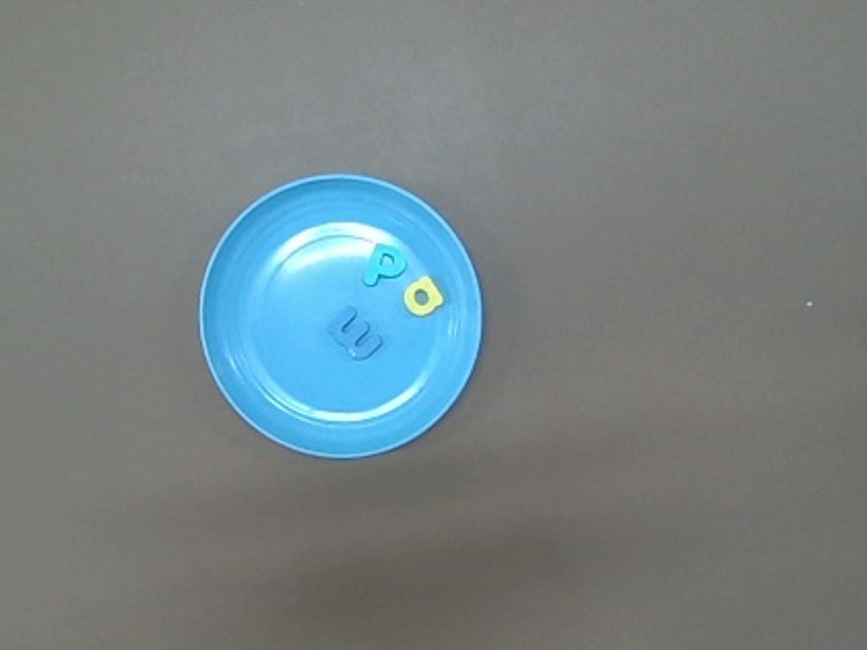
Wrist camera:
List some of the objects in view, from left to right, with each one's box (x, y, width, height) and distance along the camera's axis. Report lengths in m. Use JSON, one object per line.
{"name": "blue plate", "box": [200, 175, 283, 283], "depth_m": 0.577}
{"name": "teal letter P", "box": [363, 243, 46, 44], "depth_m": 0.569}
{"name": "yellow letter", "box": [405, 277, 41, 39], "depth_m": 0.572}

